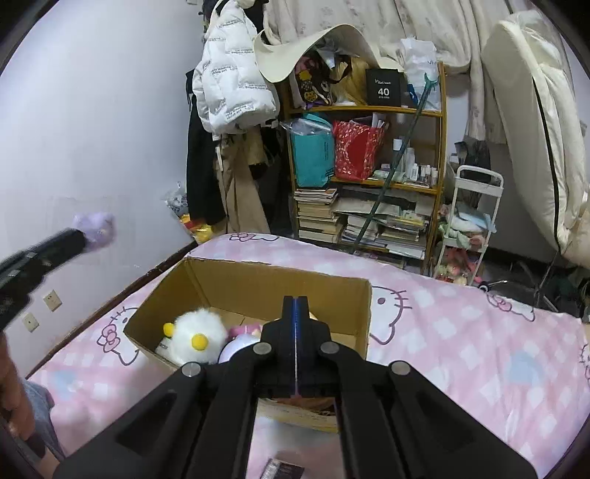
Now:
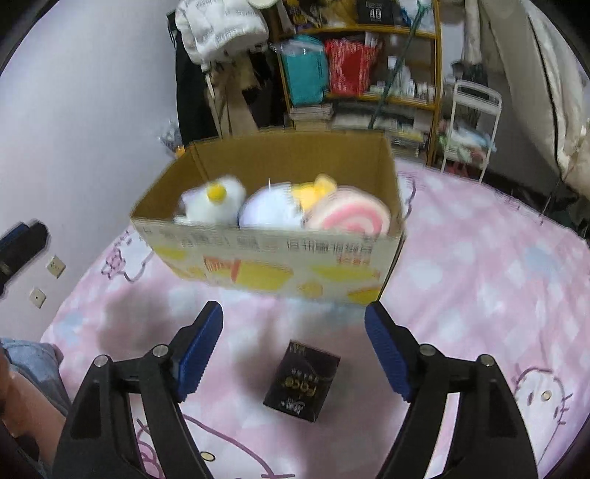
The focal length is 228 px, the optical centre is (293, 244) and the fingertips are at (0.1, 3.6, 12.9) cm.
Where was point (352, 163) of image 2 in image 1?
[334, 302]
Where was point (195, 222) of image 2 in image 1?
[177, 361]
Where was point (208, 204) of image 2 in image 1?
[191, 348]
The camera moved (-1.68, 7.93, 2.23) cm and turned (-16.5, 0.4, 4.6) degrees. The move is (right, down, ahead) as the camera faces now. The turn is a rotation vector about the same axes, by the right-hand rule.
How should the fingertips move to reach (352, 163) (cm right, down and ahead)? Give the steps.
In image 1: (334, 302)
Lens distortion: too large to triangulate
Depth by eye ≈ 24.0 cm
Right of the camera ≈ 6.6 cm
Down from the camera ≈ -9.2 cm
From the fingertips = (right, down, depth) − fingertips = (6.6, -9.2, 24.0) − (0.1, 3.6, 12.9) = (6.5, -12.8, 11.1) cm
Would closing now pinch that exact spot? no
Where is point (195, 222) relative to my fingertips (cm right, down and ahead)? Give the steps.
In image 1: (177, 361)
Lens distortion: too large to triangulate
Depth by eye ≈ 19.2 cm
Right of the camera ≈ -8.9 cm
Down from the camera ≈ -2.0 cm
From the fingertips = (right, down, depth) − fingertips = (-8.9, -2.0, 19.2) − (0.1, 3.6, 12.9) = (-9.0, -5.6, 6.3) cm
Would closing now pinch that exact spot? no
